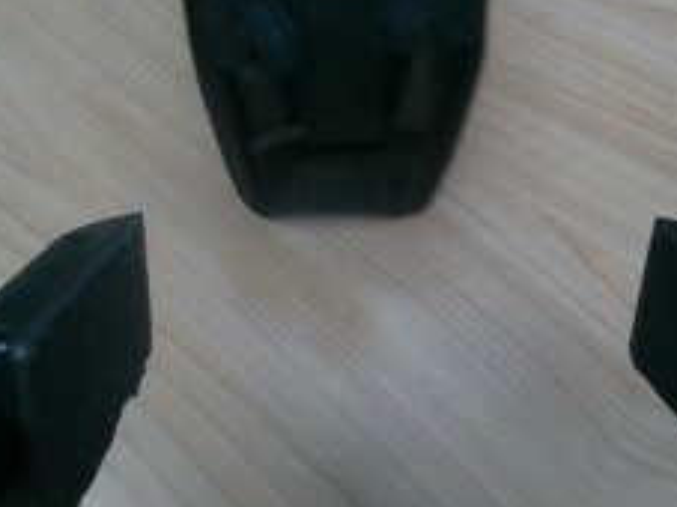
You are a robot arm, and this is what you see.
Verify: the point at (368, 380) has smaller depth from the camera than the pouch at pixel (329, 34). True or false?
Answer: false
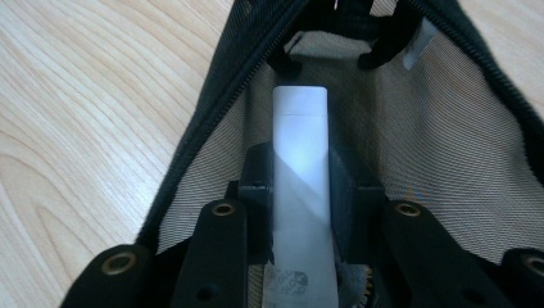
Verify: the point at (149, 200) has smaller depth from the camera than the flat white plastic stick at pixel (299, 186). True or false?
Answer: false
